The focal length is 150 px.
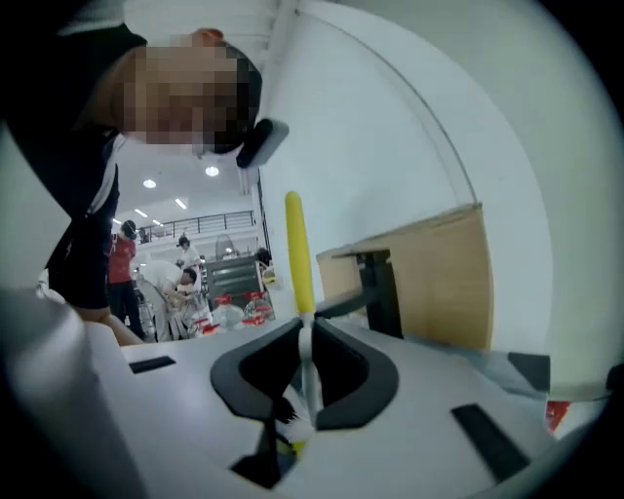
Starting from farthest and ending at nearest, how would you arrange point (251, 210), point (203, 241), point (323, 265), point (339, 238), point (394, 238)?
1. point (251, 210)
2. point (203, 241)
3. point (323, 265)
4. point (339, 238)
5. point (394, 238)

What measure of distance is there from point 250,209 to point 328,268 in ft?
24.110

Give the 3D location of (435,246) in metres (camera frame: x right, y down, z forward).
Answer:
(0.208, -0.001, 0.202)

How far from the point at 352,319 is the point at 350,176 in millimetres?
424

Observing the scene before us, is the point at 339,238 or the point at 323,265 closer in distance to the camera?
the point at 339,238

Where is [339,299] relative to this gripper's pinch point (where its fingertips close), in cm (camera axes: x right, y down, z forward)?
(5.0, 2.4, 9.9)

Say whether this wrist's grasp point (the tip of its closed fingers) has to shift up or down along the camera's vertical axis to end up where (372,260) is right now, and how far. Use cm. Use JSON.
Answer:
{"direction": "up", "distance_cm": 3.1}

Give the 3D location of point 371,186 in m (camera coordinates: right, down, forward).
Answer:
(0.169, -0.165, 0.369)

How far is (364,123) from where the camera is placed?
33.3cm

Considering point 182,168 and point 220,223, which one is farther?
point 220,223

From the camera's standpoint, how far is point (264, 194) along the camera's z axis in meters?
2.405

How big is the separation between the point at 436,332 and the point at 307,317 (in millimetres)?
268

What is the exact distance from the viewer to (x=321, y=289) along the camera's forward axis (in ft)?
2.422

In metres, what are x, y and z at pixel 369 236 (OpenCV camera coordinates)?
(0.169, -0.030, 0.406)

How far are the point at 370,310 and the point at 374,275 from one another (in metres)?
0.066

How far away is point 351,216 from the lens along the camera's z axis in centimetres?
47.1

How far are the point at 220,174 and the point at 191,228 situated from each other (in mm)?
2852

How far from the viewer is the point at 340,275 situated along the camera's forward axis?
0.521m

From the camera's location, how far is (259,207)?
20.415 feet

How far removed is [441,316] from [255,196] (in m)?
7.145

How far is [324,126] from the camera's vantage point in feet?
1.673

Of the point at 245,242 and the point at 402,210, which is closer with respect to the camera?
the point at 402,210

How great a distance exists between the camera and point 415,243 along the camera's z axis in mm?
238

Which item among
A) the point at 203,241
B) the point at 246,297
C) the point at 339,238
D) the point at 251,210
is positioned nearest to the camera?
the point at 339,238

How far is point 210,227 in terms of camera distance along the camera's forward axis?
243.41 inches

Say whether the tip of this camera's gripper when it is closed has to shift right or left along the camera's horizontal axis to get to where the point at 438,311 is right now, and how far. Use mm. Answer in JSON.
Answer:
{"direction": "right", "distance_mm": 230}

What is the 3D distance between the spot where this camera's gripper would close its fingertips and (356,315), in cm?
30.6
